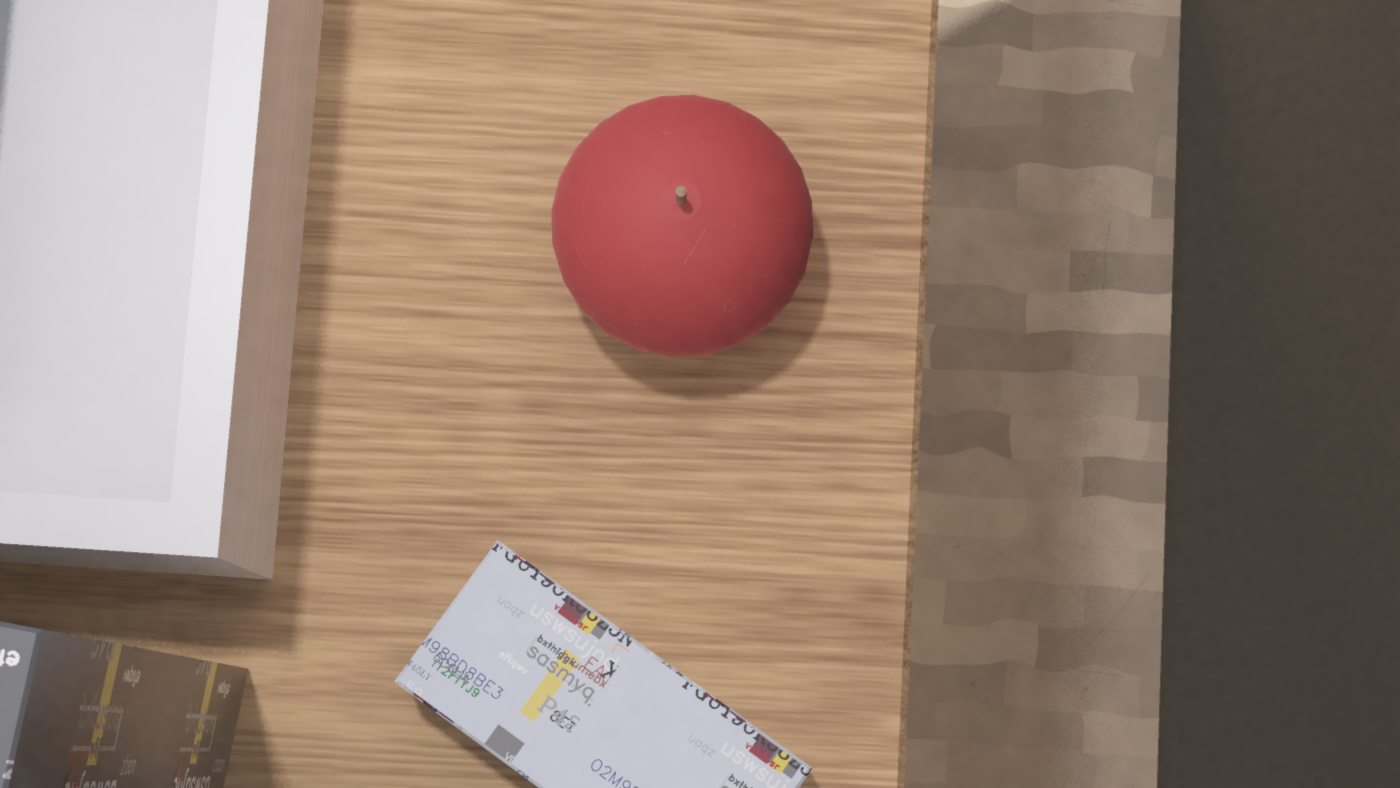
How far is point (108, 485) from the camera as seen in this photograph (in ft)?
2.166

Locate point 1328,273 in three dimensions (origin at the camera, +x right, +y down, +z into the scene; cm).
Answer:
(27.3, -5.2, 113.2)

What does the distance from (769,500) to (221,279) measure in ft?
0.503

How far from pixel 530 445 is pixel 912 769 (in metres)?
0.869

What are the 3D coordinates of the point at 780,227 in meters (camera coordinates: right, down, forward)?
(0.019, -0.040, 0.621)

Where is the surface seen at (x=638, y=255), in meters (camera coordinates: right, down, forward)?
(-0.014, -0.033, 0.614)

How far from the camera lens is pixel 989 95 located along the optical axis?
1548mm

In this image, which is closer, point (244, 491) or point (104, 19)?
point (244, 491)

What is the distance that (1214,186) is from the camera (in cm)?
141.3

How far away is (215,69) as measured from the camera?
0.601 m

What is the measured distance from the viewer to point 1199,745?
1.370 metres

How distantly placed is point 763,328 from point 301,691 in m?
0.148

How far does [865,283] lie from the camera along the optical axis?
2.198ft

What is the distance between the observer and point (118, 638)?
25.90 inches

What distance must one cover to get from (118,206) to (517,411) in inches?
4.55

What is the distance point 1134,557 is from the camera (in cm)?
151.0

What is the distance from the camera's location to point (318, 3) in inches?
26.49

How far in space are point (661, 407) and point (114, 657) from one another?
194mm

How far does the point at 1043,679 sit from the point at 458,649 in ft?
3.012

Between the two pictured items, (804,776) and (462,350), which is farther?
(462,350)

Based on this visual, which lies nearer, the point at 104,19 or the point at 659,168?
the point at 659,168
